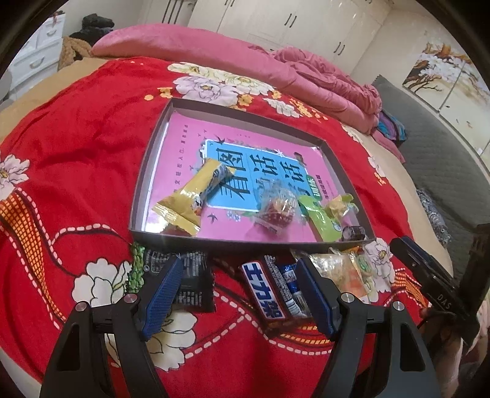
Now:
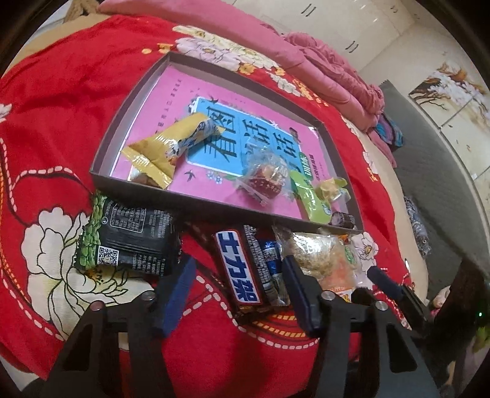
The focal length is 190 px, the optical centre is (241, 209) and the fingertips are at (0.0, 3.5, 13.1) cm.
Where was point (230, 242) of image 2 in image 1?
[255, 271]
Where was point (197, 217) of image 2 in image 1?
[224, 253]
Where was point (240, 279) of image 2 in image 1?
[266, 300]
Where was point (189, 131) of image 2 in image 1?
[207, 182]
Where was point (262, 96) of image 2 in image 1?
[264, 127]
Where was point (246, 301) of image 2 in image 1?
[273, 318]
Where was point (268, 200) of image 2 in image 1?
[282, 229]
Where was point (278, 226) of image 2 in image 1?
[295, 250]
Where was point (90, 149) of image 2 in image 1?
[121, 205]
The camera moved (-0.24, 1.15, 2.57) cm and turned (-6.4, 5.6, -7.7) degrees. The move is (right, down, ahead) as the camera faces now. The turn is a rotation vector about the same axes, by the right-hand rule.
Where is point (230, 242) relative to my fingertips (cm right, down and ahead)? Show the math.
Match in image 1: (255, 271)
Lens distortion: small
With the camera's turn undone = (255, 271) rotated by (6.4, -5.6, 7.7) degrees = (230, 248)
Shift in y = 248 - 242 = 6 px, too small to triangulate
Estimated depth ≈ 12.7 cm
Right of the camera = (x - centre x) × depth / focal length = (230 - 241) × 12.7 / 190 = -0.7 cm
Down from the camera = (y - centre y) × depth / focal length = (242 - 209) × 12.7 / 190 = 2.2 cm
From the fingertips = (right, down, depth) - fingertips = (-0.7, 2.2, 12.7) - (0.0, 3.5, 13.1) = (-0.7, -1.3, -0.4) cm
Would closing now pinch that exact spot? maybe
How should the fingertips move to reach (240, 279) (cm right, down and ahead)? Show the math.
Match in image 1: (266, 300)
Lens distortion: small
With the camera's turn undone = (266, 300) rotated by (6.4, -5.6, 7.7) degrees = (236, 276)
Shift in x = 236 - 240 = -4 px, too small to triangulate
Estimated depth ≈ 12.2 cm
Right of the camera ≈ -0.1 cm
Down from the camera ≈ 4.7 cm
From the fingertips = (right, down, depth) - fingertips = (-0.1, 4.7, 12.2) - (0.0, 3.5, 13.1) = (-0.1, 1.2, -0.9) cm
Would closing now pinch that exact spot? yes
